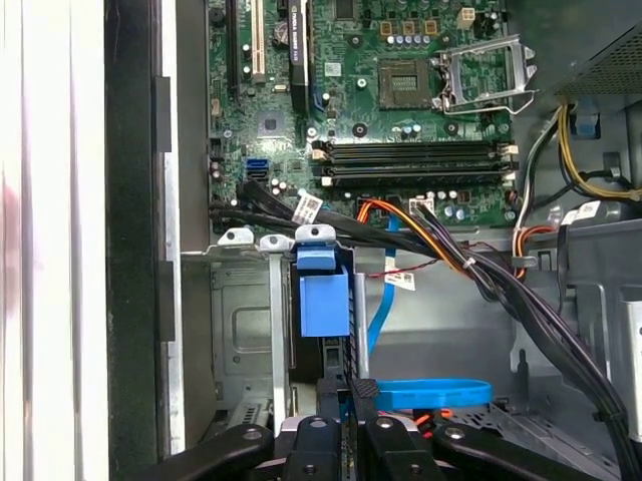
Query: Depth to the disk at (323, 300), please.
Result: 17.1 cm
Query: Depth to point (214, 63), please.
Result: 31.8 cm
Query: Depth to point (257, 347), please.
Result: 31.9 cm
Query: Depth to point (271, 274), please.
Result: 17.5 cm
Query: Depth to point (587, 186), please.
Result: 28.8 cm
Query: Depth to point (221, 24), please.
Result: 31.7 cm
